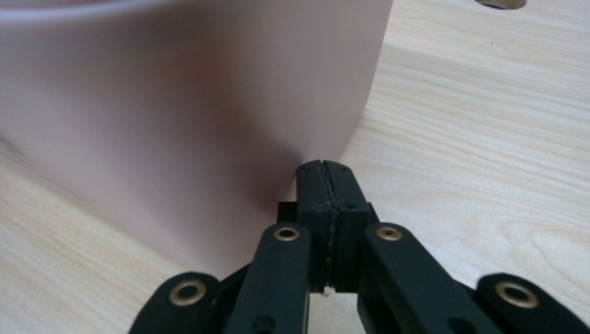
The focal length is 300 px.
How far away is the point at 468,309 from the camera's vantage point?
49 mm

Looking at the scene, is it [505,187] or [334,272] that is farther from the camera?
[505,187]

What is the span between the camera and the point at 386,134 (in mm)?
190

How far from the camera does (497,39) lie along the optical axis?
250 mm

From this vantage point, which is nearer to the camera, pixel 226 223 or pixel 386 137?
pixel 226 223

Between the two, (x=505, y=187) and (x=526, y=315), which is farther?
(x=505, y=187)

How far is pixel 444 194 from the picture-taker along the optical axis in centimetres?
16.3

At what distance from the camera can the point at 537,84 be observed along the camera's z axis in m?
0.22

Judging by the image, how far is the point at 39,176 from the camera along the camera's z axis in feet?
0.56

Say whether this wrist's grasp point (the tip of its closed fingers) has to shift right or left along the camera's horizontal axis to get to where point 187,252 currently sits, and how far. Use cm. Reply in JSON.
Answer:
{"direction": "left", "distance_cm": 5.0}

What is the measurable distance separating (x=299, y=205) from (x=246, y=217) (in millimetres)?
25

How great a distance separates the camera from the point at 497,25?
0.26 meters

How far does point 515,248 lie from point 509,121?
0.09 meters

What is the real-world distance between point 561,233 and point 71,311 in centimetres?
23.2

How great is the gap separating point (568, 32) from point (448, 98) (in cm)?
14.8

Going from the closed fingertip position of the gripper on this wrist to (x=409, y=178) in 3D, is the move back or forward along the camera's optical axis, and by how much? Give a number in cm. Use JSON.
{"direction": "forward", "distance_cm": 5.7}

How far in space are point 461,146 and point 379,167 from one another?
0.06m

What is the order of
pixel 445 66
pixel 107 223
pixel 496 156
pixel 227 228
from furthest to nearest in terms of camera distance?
1. pixel 445 66
2. pixel 496 156
3. pixel 107 223
4. pixel 227 228

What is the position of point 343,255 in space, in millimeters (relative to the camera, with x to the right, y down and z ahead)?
(13, 23, 78)

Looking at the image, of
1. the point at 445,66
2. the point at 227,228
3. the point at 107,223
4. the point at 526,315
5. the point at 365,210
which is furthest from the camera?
the point at 445,66

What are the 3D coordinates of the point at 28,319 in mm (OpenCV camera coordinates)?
(-113, 65, 128)

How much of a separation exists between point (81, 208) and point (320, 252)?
0.14m

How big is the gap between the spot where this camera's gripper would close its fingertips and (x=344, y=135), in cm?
6.3

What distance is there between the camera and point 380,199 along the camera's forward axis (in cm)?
16.2

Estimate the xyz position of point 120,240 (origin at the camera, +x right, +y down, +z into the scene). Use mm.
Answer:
(-86, 36, 149)

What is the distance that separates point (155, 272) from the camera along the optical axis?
0.456 ft

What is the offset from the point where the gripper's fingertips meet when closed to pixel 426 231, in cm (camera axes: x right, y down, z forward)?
(5.7, 2.6, 3.8)
